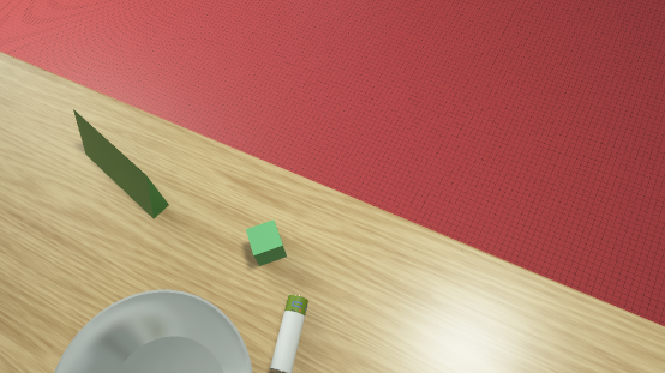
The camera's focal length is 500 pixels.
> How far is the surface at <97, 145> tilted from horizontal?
71 degrees
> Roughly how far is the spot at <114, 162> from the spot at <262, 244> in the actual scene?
14.0 centimetres
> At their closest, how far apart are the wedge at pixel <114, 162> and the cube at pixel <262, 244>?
7.7 centimetres
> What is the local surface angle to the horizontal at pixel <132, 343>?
45 degrees
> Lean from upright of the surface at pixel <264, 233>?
90 degrees
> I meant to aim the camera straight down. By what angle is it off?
30 degrees
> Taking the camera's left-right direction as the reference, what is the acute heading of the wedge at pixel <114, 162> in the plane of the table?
41 degrees
